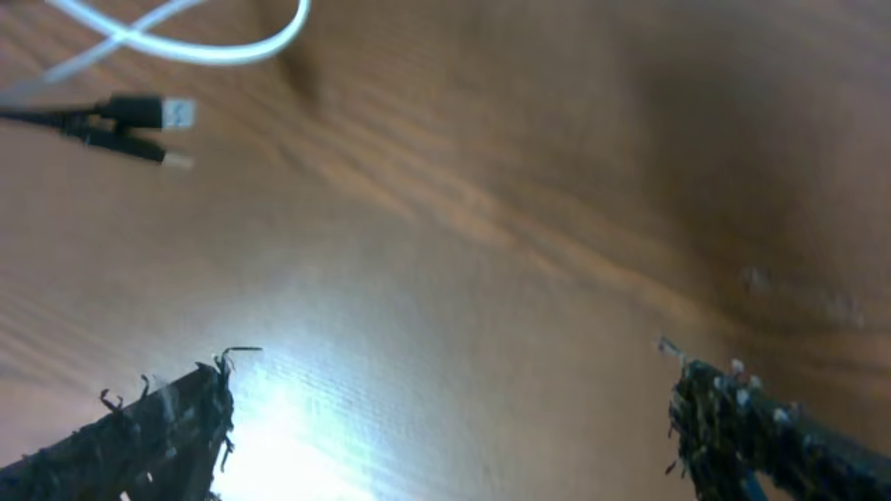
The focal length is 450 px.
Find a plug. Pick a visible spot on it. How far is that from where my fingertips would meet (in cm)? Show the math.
Where the fingertips would meet: pixel (440, 413), depth ≈ 9.5 cm
Plug: pixel (141, 112), depth ≈ 29.7 cm
Ahead = object depth - fingertip depth = 29.7 - 9.5 = 20.2 cm
Right of the fingertips ≈ -19.9 cm
Down from the fingertips ≈ -12.5 cm
Straight-line distance = √(ahead² + right² + down²) = √(20.2² + (-19.9)² + (-12.5)²) = 31.0 cm
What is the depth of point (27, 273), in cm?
29.0
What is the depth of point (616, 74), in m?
0.299
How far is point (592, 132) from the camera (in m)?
0.296
